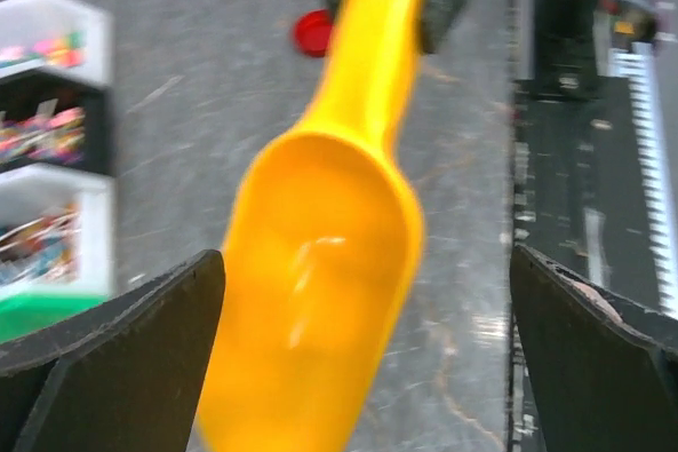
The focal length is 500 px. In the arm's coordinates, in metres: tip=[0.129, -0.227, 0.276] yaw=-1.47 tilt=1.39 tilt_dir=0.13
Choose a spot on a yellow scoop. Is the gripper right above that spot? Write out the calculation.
Yellow scoop: at (325, 237)
Going straight down, the gripper lands at: (364, 258)
Gap right in the image: about -0.012 m
Gap up in the image: about 0.007 m
Image right, in the arm's axes = (cos(yaw), sin(yaw)) = (cos(-1.47), sin(-1.47)) = (0.101, -0.995)
Image up, in the arm's axes = (-sin(yaw), cos(yaw)) = (0.995, 0.101)
Move = gap right * image right + gap up * image up = -0.012 * (0.101, -0.995) + 0.007 * (0.995, 0.101) = (0.006, 0.013) m
New position = tip + move = (0.129, -0.227) + (0.006, 0.013) = (0.135, -0.214) m
Length of the move = sqrt(0.006^2 + 0.013^2) = 0.014 m
Lined up (within 0.02 m)? 0.014 < 0.02, so yes
